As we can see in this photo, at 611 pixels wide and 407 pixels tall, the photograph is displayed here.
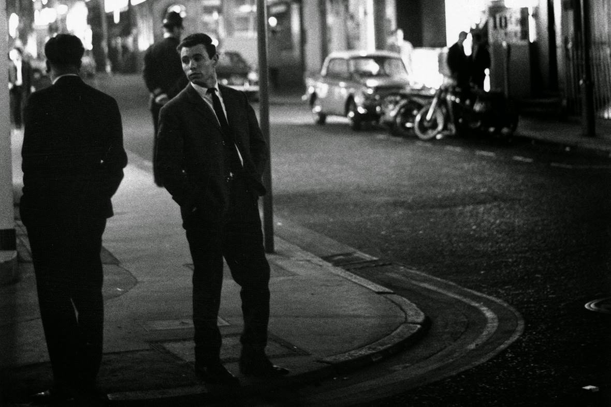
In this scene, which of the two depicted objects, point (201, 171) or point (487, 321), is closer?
point (201, 171)

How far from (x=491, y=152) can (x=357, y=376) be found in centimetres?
1209

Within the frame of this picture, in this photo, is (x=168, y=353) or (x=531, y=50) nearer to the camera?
(x=168, y=353)

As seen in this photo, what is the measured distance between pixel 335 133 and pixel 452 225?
11.5 m

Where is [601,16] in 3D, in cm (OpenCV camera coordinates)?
(548, -347, 2202)

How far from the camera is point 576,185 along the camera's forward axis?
44.7ft

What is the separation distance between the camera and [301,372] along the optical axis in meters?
6.30

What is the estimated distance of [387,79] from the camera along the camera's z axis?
2375 centimetres

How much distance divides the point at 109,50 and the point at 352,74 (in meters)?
46.8

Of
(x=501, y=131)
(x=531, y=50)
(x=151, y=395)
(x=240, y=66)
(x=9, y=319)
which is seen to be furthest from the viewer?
(x=240, y=66)

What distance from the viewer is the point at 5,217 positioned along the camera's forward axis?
8750 millimetres

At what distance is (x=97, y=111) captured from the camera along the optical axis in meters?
6.02

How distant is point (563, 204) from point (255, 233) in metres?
6.64

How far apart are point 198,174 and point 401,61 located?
1886 centimetres

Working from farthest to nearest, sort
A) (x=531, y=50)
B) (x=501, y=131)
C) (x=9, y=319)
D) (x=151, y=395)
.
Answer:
1. (x=531, y=50)
2. (x=501, y=131)
3. (x=9, y=319)
4. (x=151, y=395)

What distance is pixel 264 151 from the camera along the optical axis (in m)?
6.43

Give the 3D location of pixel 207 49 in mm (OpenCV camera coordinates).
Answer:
(-508, -801, 6203)

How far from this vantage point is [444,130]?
2069 centimetres

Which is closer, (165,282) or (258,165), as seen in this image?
(258,165)

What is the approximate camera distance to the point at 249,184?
6250 millimetres

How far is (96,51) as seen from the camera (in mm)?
68062

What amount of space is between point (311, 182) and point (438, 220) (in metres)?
3.68

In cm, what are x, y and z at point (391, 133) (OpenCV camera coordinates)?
(156, -127, 2164)
